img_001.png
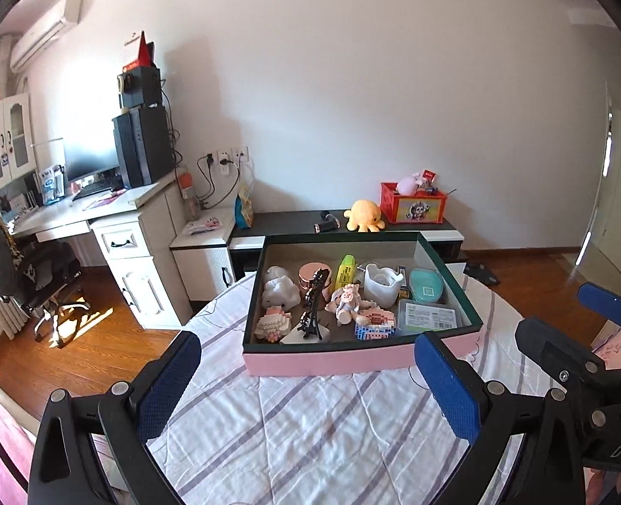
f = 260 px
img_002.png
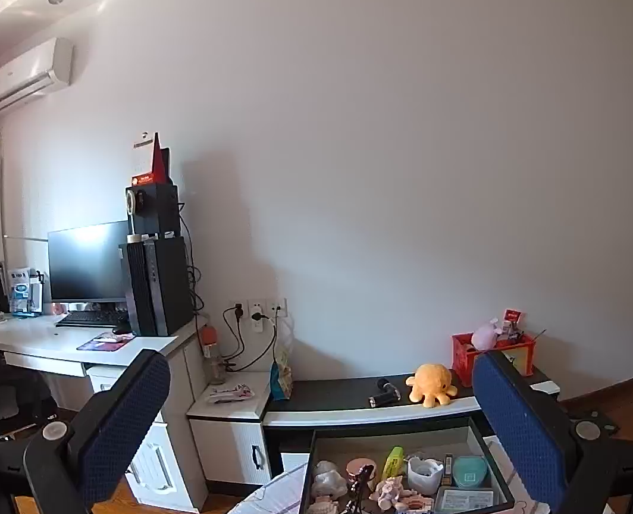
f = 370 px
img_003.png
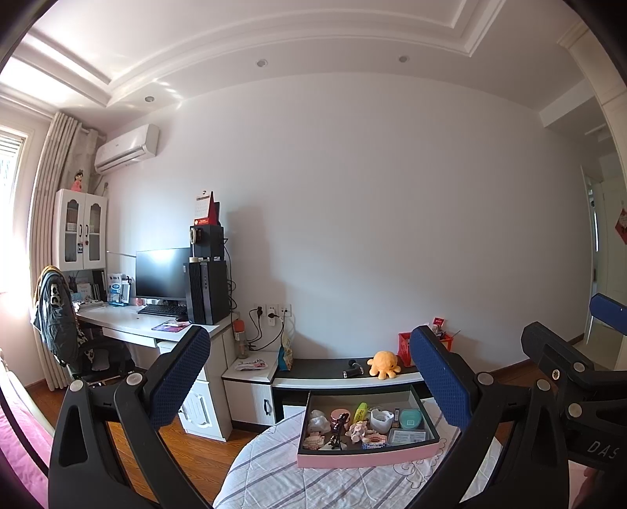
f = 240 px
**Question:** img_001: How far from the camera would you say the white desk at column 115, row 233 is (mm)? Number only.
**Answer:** 874

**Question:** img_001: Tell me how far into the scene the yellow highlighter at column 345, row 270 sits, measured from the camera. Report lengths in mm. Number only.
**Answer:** 419

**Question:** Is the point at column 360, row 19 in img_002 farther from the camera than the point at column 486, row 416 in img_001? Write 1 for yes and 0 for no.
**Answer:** 1

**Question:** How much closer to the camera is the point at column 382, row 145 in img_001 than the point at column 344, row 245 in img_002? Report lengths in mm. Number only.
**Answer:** 258

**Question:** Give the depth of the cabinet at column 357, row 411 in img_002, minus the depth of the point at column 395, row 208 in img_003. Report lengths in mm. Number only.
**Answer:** -247

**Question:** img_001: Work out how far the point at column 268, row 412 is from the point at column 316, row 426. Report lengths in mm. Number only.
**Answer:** 52

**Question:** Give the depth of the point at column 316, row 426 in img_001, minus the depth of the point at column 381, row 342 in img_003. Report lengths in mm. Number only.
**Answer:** -1320

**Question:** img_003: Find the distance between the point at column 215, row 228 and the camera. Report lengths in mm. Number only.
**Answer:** 1412

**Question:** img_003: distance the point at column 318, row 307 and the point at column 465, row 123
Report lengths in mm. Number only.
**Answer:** 1933

